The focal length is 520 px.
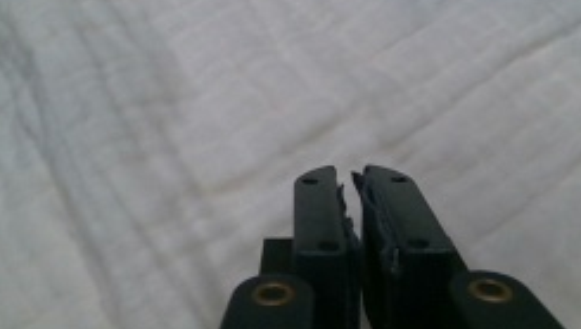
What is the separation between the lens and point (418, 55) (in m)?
0.141

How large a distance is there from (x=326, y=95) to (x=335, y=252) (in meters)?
0.073

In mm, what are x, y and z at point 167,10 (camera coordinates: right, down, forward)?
(-37, -46, 157)

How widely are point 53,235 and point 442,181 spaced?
97 mm

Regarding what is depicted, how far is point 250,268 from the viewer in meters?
0.120

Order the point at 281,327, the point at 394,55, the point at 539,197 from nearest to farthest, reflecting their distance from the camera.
the point at 281,327
the point at 539,197
the point at 394,55

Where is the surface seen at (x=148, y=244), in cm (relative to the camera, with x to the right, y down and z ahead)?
(-3.4, 2.0, 12.5)

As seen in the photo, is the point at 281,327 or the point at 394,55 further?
the point at 394,55

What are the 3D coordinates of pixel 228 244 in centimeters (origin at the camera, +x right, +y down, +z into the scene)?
(-1.5, 1.9, 12.3)

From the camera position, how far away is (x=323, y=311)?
0.073m

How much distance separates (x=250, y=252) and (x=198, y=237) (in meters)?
0.014

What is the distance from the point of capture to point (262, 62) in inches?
5.70

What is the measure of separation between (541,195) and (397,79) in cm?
4.7

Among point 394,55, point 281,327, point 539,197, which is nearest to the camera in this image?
point 281,327

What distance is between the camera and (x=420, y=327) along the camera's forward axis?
0.071m

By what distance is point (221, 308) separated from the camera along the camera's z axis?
4.60 inches

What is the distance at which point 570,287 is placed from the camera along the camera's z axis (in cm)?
11.0

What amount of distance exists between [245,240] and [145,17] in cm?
7.8

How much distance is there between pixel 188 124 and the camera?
0.139 metres

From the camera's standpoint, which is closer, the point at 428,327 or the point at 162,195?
the point at 428,327

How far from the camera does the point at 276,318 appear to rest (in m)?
0.062

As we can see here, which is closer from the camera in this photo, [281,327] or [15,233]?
[281,327]

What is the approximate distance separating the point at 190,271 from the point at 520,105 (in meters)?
0.092
